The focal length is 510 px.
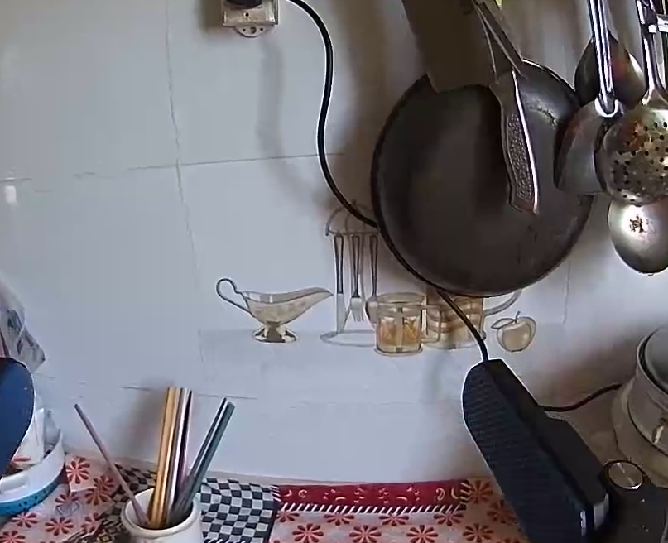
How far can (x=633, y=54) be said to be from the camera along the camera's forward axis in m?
0.41

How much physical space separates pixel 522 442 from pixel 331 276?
1.564ft

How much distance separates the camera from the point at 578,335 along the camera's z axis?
0.56m

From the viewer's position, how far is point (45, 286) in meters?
0.61

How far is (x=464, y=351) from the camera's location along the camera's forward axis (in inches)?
22.88

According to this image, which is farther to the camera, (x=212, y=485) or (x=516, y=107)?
(x=212, y=485)

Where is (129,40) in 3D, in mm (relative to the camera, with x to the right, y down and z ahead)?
(-230, -267, 511)

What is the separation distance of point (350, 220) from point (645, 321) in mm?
392

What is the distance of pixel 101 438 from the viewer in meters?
0.68

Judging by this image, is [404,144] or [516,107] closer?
[516,107]

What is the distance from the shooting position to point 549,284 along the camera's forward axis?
0.55 metres

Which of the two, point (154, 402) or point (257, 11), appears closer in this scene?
point (257, 11)

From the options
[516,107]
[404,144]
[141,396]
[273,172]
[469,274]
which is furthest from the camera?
[141,396]

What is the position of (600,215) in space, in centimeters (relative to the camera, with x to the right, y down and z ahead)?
(30.4, -5.5, 52.0)

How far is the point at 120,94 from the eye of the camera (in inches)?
20.91

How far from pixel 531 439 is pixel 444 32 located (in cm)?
40.2

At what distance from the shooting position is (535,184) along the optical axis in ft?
1.34

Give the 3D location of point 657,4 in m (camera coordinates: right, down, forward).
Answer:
(0.319, -0.232, 0.361)

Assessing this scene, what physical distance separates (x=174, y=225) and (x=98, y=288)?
0.14m

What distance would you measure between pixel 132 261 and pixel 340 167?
27.7 cm

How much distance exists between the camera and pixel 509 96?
398 mm

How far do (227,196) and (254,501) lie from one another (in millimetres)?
416

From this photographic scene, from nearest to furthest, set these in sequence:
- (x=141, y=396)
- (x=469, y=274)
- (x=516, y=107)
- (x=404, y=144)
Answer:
1. (x=516, y=107)
2. (x=404, y=144)
3. (x=469, y=274)
4. (x=141, y=396)
